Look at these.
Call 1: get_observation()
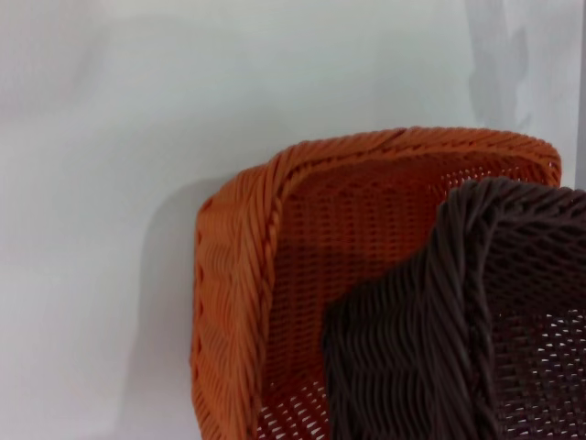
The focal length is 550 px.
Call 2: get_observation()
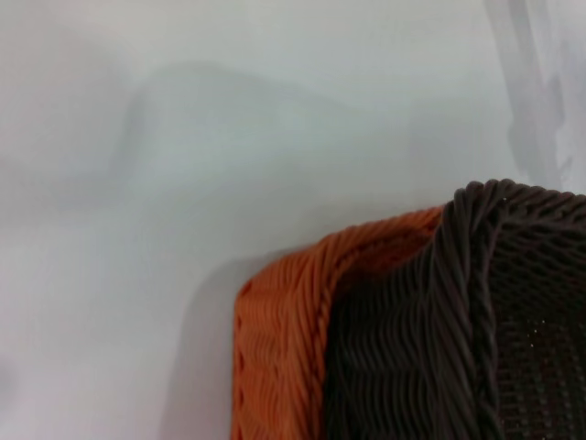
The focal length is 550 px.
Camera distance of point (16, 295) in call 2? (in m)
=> About 0.228 m.
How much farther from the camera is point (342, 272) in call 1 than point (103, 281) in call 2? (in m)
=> 0.133 m.
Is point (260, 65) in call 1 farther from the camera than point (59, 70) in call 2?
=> Yes.
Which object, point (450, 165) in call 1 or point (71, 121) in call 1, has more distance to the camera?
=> Point (450, 165) in call 1.
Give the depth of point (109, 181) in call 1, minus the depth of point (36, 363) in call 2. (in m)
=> 0.037 m.
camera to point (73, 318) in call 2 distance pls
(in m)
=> About 0.243 m.
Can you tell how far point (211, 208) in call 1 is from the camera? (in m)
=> About 0.283 m.
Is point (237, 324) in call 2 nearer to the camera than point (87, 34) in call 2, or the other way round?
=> Point (87, 34) in call 2.
